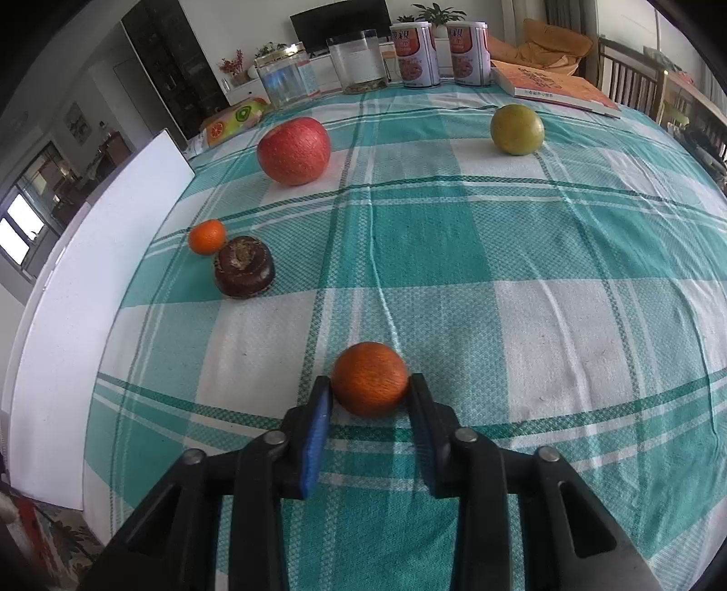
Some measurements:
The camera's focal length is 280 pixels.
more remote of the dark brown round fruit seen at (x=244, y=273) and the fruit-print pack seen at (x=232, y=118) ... the fruit-print pack
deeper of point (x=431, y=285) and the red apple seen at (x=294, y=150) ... the red apple seen at (x=294, y=150)
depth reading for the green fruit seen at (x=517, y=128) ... 0.17 m
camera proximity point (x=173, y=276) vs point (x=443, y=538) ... point (x=443, y=538)
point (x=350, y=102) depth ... 0.34 m
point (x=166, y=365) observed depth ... 0.17 m
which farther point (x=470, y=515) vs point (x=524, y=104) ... point (x=524, y=104)
